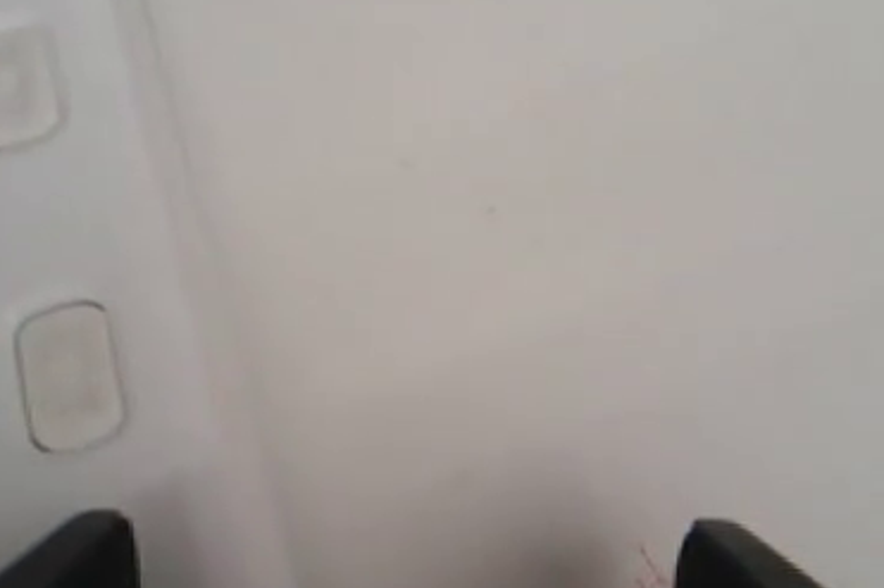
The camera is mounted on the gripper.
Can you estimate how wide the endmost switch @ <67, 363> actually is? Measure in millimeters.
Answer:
12 mm.
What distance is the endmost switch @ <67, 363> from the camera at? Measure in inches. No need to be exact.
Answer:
6 in.
